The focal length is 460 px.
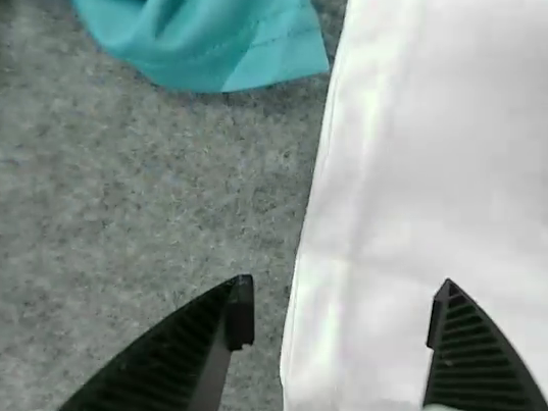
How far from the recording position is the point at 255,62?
0.127m

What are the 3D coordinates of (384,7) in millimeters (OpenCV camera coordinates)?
(32, -57, 134)

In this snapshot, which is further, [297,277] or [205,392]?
[297,277]

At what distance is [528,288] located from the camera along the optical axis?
0.509 feet

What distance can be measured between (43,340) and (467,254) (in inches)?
6.01

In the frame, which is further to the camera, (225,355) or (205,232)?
(205,232)

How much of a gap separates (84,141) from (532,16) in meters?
0.139

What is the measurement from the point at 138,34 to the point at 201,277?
82mm

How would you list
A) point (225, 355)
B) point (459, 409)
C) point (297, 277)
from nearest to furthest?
1. point (459, 409)
2. point (225, 355)
3. point (297, 277)

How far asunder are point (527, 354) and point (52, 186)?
17.1 centimetres

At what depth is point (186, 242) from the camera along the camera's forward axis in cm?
15.7

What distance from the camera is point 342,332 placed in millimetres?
164

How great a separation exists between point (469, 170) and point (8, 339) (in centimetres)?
17.2

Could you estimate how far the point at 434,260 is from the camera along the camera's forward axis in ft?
0.505

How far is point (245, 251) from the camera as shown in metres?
0.157

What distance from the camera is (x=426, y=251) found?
153 mm

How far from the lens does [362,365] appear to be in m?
0.167

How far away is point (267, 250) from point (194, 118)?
0.162ft

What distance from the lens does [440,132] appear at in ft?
0.467

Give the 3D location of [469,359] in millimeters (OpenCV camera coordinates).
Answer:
(39, 30, 93)

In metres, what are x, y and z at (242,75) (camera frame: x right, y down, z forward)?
(-0.009, -0.036, 0.130)

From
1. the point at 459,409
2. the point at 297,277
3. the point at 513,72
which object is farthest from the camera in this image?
the point at 297,277
